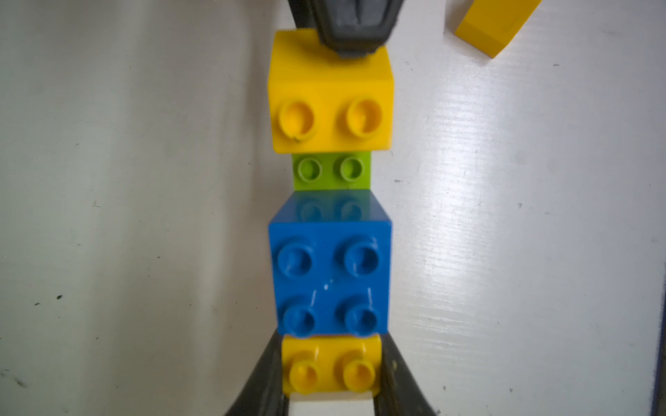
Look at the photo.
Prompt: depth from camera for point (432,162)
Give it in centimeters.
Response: 15.7

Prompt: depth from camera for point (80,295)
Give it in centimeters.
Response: 16.1

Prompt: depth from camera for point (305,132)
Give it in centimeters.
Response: 6.6

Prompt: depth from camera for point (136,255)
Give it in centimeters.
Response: 16.0

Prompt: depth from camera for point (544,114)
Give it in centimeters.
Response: 15.6

